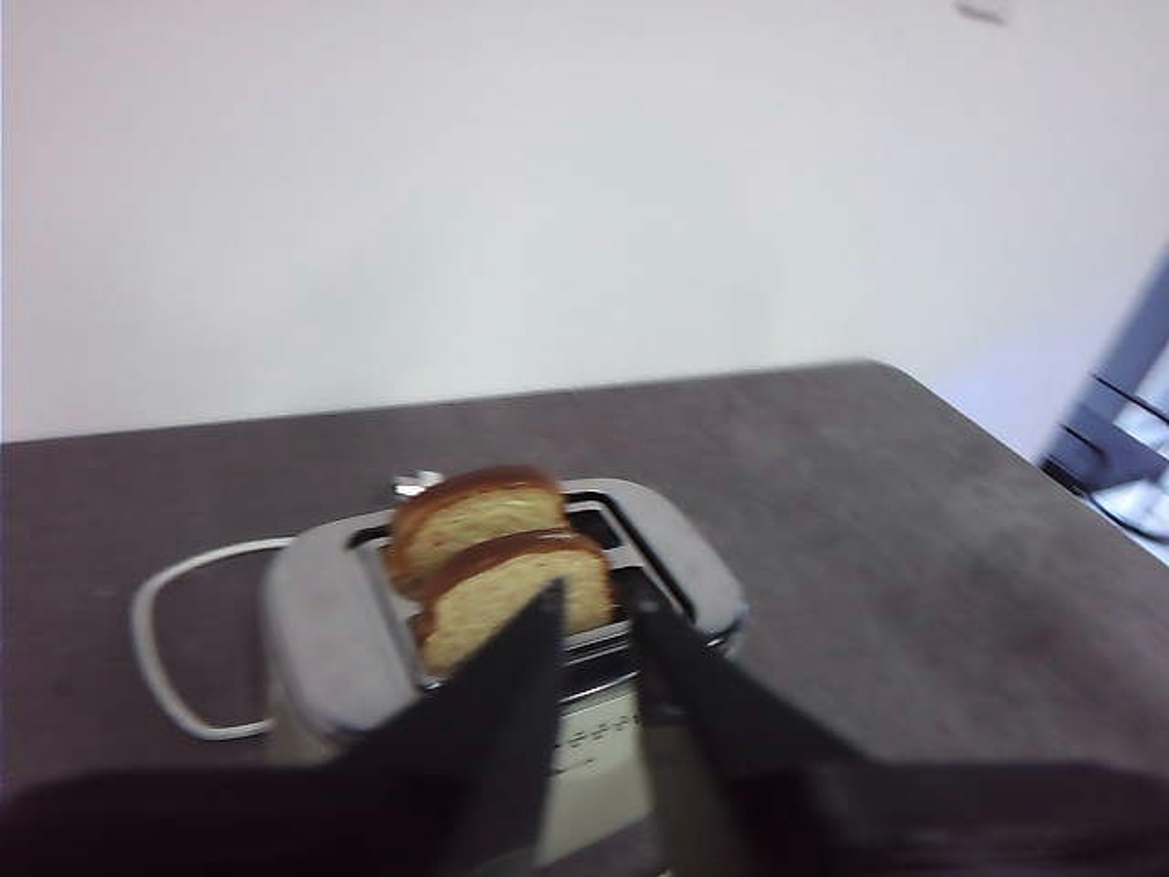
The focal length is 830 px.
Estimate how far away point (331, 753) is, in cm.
36.2
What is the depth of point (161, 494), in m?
0.70
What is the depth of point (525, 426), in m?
0.90
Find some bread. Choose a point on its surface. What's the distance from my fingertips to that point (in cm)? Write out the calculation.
Where the fingertips would meet: at (598, 607), depth ≈ 13.3 cm
Bread: at (488, 580), depth ≈ 36.7 cm
Forward = object depth - fingertip depth = 36.7 - 13.3 = 23.4 cm
Right of the fingertips ≈ -4.9 cm
Down from the fingertips ≈ 3.5 cm
Straight-line distance = sqrt(forward^2 + right^2 + down^2) = sqrt(23.4^2 + (-4.9)^2 + 3.5^2) = 24.2 cm
